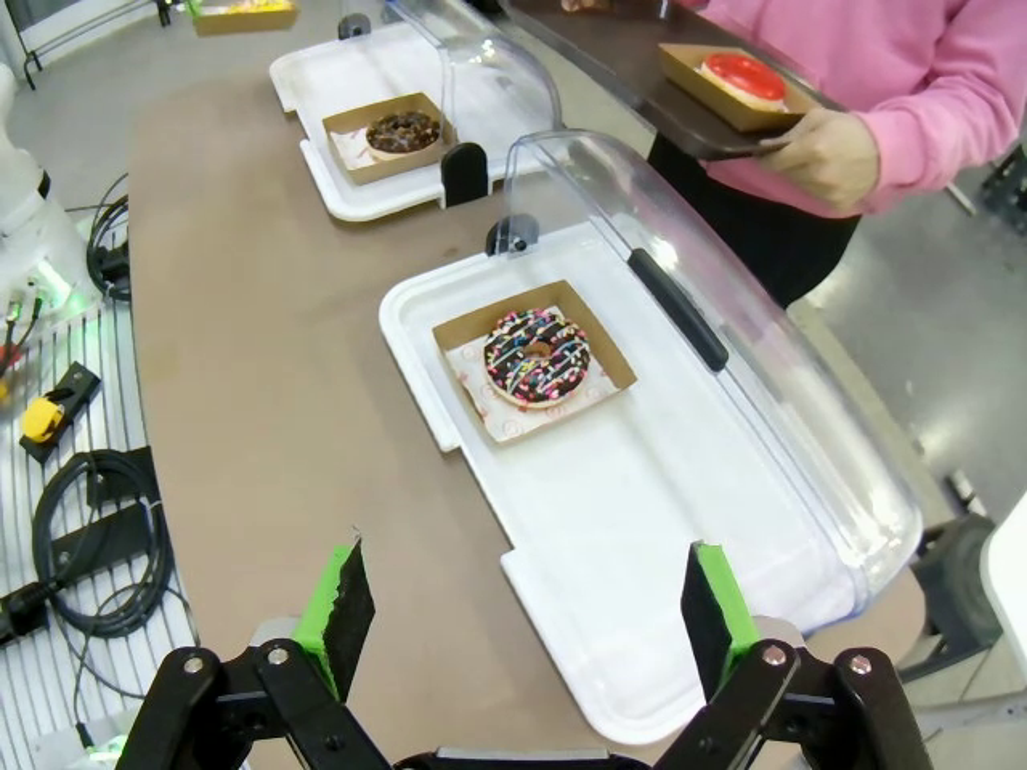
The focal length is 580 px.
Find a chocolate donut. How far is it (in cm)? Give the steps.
Pixel: (536, 352)
Opposite edges: (483, 358), (589, 358)
Apparent size = 589 − 483 = 106 px
True size ≈ 9.2 cm
Depth = focal length × true size / apparent size = 580 × 9.2 / 106 = 50.3 cm
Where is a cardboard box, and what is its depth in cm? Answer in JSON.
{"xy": [679, 60], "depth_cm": 48.5}
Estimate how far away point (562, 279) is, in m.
0.545
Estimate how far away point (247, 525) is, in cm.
45.2
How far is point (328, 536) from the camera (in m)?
0.454
